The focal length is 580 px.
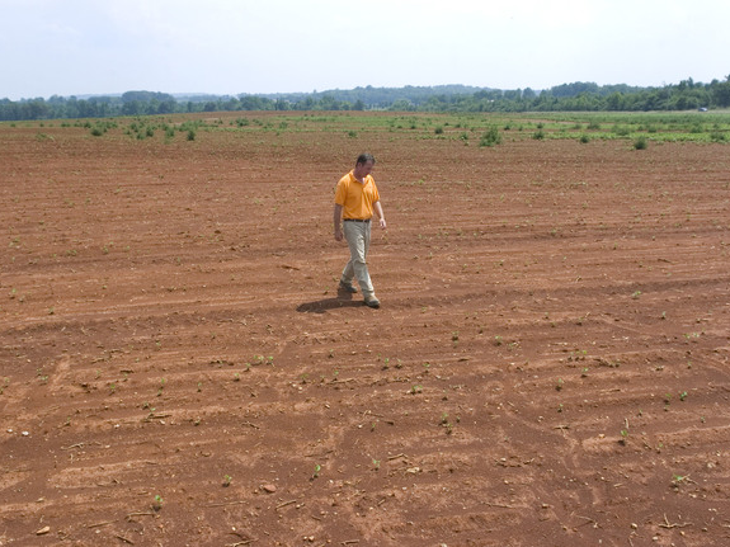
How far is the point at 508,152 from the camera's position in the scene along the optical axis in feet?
85.6

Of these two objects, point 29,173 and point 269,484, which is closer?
point 269,484

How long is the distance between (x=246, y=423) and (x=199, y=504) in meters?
1.05

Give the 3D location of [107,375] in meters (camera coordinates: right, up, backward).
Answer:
(-2.64, -1.04, -5.81)

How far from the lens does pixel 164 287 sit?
8262 mm

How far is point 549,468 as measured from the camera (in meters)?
4.62

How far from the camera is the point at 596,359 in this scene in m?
6.37

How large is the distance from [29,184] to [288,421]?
14301mm

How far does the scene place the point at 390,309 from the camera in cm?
766

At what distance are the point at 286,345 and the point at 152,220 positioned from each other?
271 inches

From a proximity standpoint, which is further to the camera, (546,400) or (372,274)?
(372,274)

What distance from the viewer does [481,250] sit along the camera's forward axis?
10.4m

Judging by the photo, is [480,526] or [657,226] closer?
[480,526]

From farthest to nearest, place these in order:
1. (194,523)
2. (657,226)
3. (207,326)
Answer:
(657,226), (207,326), (194,523)

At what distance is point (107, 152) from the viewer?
914 inches

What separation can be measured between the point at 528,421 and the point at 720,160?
23.1 metres

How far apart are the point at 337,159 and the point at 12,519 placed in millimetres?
19946

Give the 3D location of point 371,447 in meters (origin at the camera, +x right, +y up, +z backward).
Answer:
(0.05, -1.44, -4.77)

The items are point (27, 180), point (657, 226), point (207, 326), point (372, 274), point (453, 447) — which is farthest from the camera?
point (27, 180)

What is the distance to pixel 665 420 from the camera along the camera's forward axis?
5322mm

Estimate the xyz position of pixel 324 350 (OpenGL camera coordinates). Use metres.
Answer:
(-0.46, -0.87, -6.44)

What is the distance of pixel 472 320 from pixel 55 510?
501 centimetres

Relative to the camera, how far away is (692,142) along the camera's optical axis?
31.9 meters
